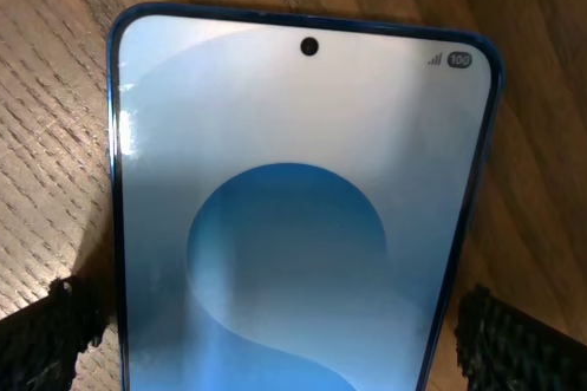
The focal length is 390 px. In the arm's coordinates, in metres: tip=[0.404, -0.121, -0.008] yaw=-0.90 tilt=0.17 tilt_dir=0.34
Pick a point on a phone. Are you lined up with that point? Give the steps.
Phone: pixel (300, 123)
Where the gripper would land: (269, 314)
Offset right in the picture ≈ 0.005 m
Offset up in the picture ≈ 0.048 m
Picture right, in the arm's axes = (cos(yaw), sin(yaw)) = (cos(-0.90), sin(-0.90)) = (0.622, -0.783)
Picture up, in the arm's axes = (-sin(yaw), cos(yaw)) = (0.783, 0.622)
Move = offset right × picture right + offset up × picture up = 0.005 × (0.622, -0.783) + 0.048 × (0.783, 0.622) = (0.041, 0.026) m
Goal = tip + move = (0.404, -0.121) + (0.041, 0.026) = (0.445, -0.095) m
Distance to move = √(0.041² + 0.026²) = 0.049 m
Lined up (within 0.02 m)? 0.049 ≥ 0.02, so no
